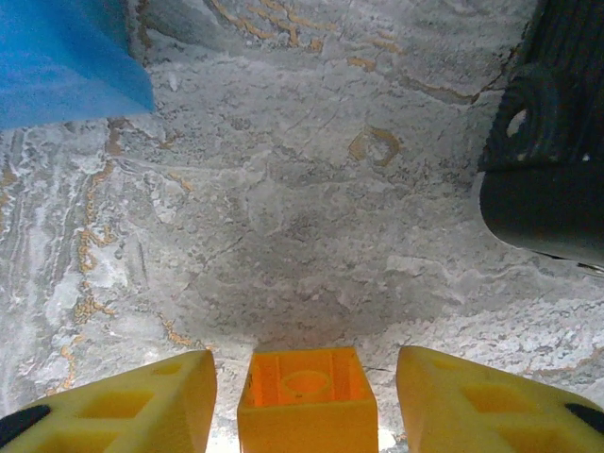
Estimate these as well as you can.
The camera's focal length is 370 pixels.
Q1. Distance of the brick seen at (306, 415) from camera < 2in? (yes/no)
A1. No

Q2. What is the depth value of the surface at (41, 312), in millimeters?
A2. 110mm

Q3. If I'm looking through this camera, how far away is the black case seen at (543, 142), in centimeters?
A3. 6.6cm

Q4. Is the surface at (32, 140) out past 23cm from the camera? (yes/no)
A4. No

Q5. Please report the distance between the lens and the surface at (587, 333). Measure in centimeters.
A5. 11.4cm

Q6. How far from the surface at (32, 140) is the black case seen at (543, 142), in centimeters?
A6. 12.9cm

